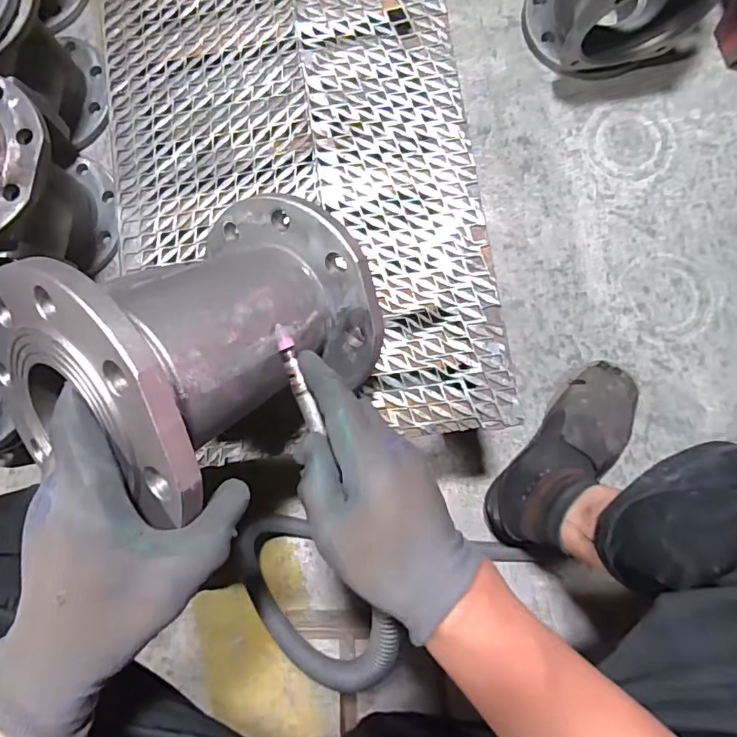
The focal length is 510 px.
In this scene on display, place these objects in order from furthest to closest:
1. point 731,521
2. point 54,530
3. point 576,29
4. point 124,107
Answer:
point 576,29
point 124,107
point 731,521
point 54,530

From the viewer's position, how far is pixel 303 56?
53.0 cm

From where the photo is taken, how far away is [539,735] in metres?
0.296

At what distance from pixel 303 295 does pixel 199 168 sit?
0.829 feet

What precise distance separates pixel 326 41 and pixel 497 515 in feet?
1.972

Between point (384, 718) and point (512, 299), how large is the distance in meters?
0.522

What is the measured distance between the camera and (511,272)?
740 mm

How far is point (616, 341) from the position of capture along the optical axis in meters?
0.752

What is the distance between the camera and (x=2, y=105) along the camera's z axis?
1.537ft

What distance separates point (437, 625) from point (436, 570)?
0.028 metres

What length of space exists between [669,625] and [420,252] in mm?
357

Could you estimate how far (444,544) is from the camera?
323 mm

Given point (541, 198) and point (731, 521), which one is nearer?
point (731, 521)

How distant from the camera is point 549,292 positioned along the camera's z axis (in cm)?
74.5

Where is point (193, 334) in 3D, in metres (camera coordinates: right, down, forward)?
(-0.110, -0.022, 0.306)

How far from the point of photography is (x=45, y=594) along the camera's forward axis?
0.246m

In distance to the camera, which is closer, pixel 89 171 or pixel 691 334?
pixel 89 171

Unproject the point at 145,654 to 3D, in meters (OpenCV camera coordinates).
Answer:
(-0.309, 0.385, 0.710)

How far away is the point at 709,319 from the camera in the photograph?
0.760 meters

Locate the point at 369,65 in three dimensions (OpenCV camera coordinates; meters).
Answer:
(0.000, -0.337, 0.534)

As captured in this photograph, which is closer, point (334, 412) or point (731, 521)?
point (334, 412)

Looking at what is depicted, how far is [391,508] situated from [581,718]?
13.3 centimetres

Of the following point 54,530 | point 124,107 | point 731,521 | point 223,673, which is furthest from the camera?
point 223,673
